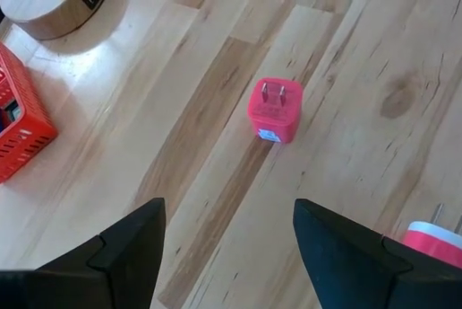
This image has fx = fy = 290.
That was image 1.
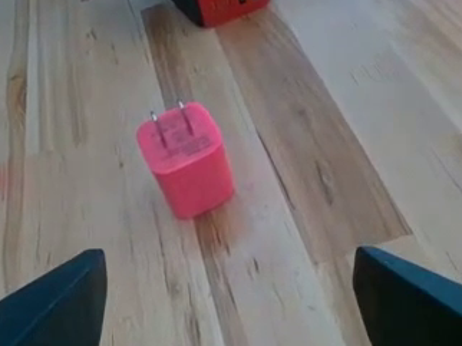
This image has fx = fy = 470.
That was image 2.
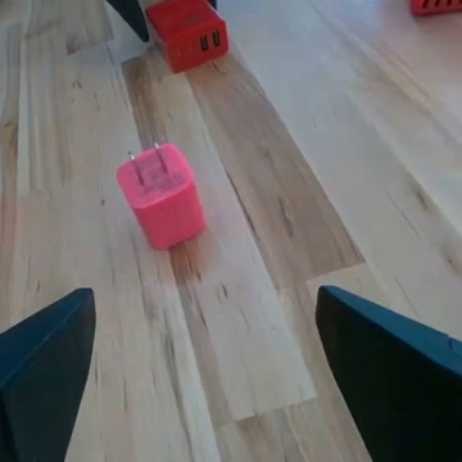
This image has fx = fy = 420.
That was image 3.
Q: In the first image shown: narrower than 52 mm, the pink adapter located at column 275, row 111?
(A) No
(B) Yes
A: B
